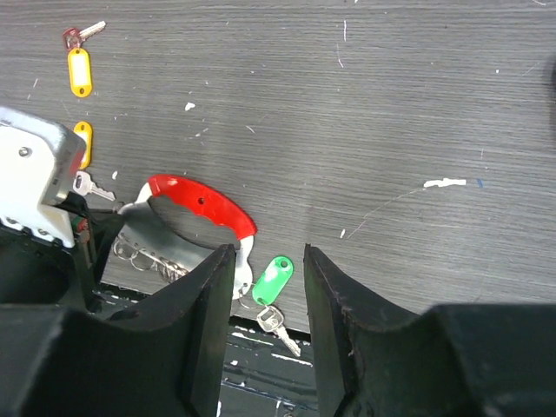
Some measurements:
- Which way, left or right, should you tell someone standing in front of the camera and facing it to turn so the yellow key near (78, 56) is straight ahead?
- Right.
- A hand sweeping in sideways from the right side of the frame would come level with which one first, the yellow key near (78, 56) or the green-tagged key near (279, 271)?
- The green-tagged key.
